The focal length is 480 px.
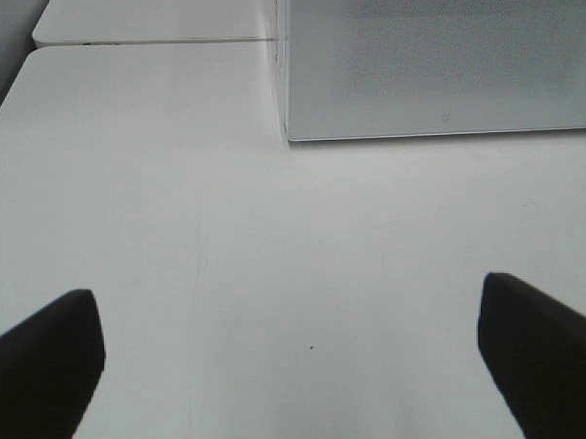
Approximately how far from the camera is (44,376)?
0.097m

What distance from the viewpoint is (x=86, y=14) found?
0.701 m

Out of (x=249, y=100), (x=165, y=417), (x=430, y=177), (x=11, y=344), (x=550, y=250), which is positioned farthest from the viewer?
(x=249, y=100)

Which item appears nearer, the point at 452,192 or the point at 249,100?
the point at 452,192

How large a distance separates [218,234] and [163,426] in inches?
6.43

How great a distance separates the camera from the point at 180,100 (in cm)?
56.3

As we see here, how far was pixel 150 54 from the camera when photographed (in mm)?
632

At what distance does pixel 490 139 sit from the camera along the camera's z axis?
511mm

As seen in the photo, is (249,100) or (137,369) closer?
(137,369)

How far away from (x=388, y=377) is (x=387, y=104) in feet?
0.836

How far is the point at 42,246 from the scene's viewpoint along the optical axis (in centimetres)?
42.1

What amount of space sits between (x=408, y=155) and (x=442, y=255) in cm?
13.0

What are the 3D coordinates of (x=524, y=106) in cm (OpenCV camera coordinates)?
(23.2, -11.3, 47.7)

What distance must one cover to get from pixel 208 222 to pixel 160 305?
0.090 m

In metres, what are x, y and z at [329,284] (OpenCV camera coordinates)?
(0.030, 0.053, 0.394)

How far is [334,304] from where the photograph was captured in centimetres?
38.2

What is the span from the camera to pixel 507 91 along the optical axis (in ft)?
1.510

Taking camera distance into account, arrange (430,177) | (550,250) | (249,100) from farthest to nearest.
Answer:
1. (249,100)
2. (430,177)
3. (550,250)

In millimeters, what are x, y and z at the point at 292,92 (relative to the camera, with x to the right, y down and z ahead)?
(-1, -121, 447)

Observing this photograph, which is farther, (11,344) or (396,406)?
(396,406)

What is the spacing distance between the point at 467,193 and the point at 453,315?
13.7 cm

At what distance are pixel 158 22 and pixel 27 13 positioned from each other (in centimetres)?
18.2

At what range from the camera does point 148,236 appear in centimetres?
42.7
